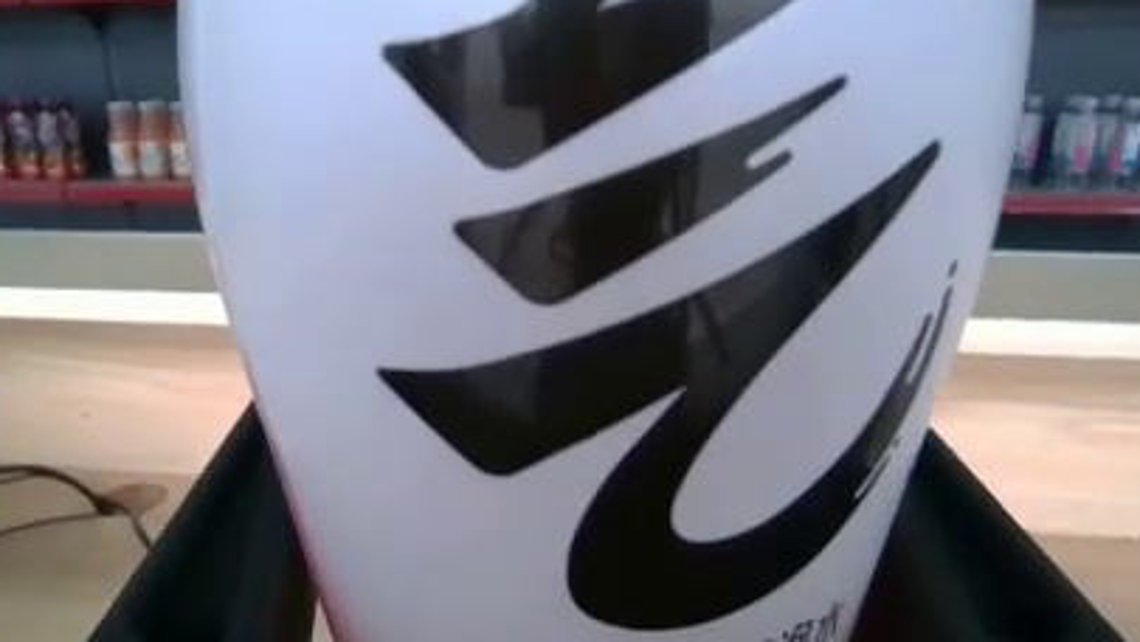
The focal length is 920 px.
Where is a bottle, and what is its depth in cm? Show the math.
Pixel: (592, 536)
Edge pixels: (251, 385), (935, 385)
Size in the image = 935 - 251 = 684 px
Real size ~ 5.7 cm
Depth = focal length * real size / size in the image = 920 * 5.7 / 684 = 7.7 cm
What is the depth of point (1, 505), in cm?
65.3
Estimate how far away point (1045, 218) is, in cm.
182.8
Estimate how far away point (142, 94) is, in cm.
216.7
